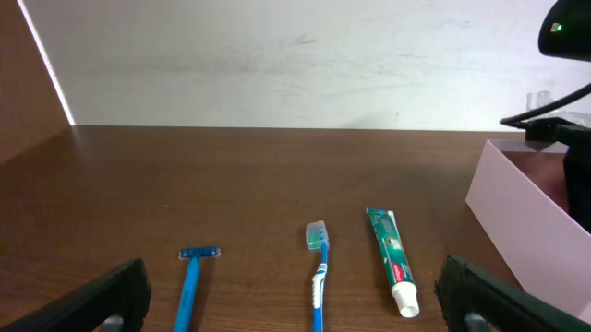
> Would the toothpaste tube mostly fit inside a crop of the image's right half?
a) yes b) no
a)
> On which side of the toothpaste tube, left or right as the camera sees it, should a brace go so it doesn't tip when the gripper pushes it sideways?
a) left b) right
b)
